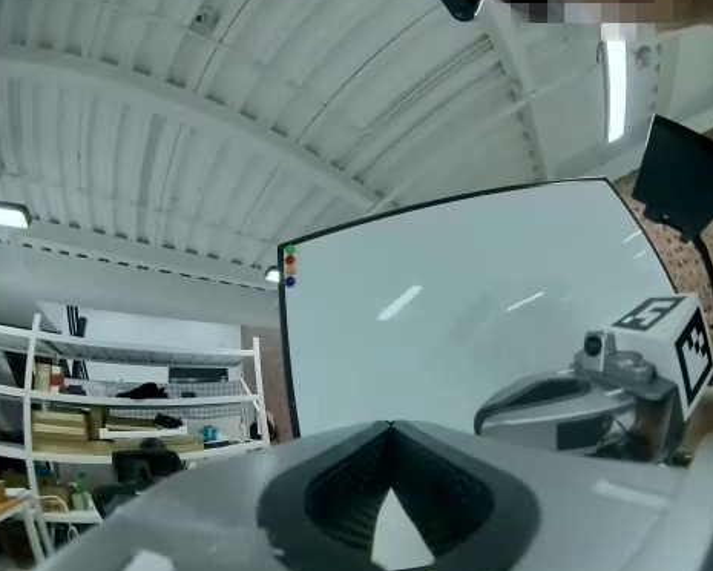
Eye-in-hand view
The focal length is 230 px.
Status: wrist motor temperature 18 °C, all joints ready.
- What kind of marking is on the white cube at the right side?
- It has black-and-white square fiducial patterns on its faces.
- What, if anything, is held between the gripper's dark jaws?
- The gripper does not appear to be holding anything.
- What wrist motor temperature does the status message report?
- 18 °C
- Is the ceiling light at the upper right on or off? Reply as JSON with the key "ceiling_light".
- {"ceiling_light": "on"}
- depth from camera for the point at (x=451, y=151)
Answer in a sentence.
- Seen from the camera, the point at (x=451, y=151) lies at a depth of 156.7 centimetres.
